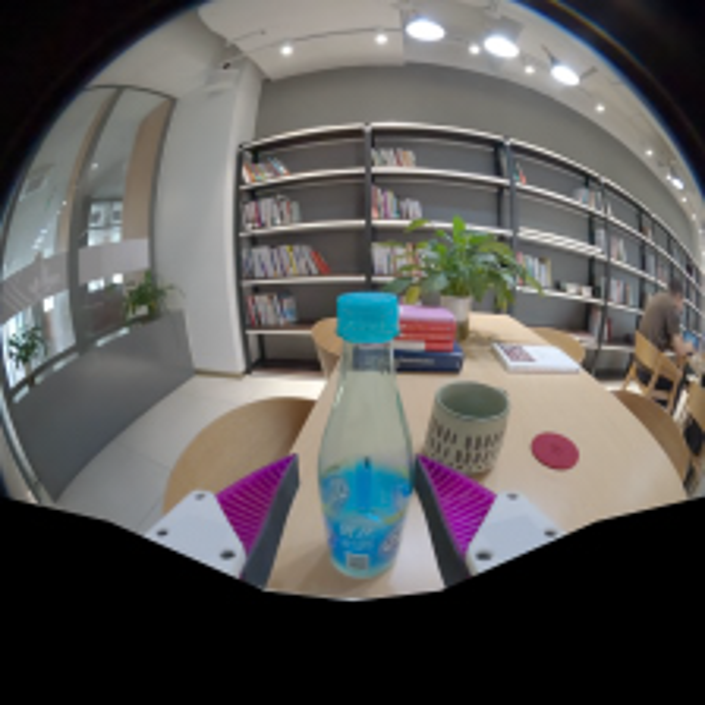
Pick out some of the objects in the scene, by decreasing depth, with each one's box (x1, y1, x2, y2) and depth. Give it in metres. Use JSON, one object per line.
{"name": "green potted plant", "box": [123, 271, 176, 321], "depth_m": 1.808}
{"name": "wooden chair", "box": [312, 318, 343, 378], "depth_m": 0.951}
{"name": "wooden chair", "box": [532, 327, 585, 365], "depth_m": 0.864}
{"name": "green potted plant", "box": [384, 217, 541, 340], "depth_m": 0.647}
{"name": "white book", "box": [494, 343, 579, 375], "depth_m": 0.601}
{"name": "blue book", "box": [393, 343, 463, 371], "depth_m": 0.578}
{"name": "wooden chair", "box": [164, 397, 315, 513], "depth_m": 0.508}
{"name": "red round coaster", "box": [532, 434, 579, 469], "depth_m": 0.297}
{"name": "green ceramic cup", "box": [422, 381, 510, 475], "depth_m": 0.263}
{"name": "clear bottle", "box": [318, 293, 415, 579], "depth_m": 0.135}

